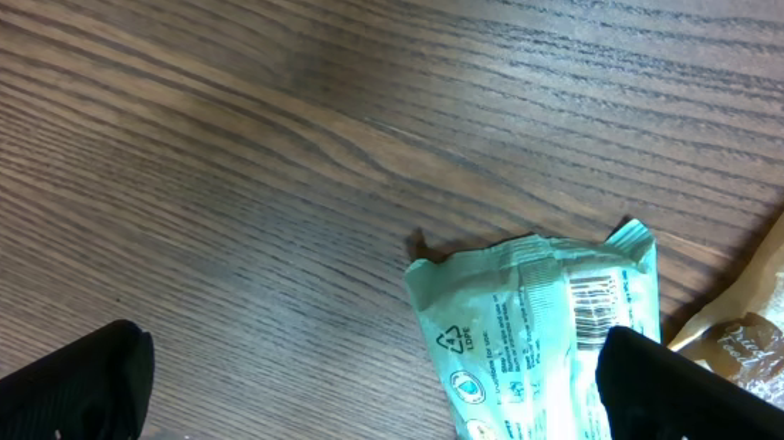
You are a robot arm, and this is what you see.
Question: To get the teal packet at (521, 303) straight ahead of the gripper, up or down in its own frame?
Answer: down

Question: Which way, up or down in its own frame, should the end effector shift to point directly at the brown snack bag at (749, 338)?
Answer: down

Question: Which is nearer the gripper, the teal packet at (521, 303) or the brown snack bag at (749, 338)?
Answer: teal packet

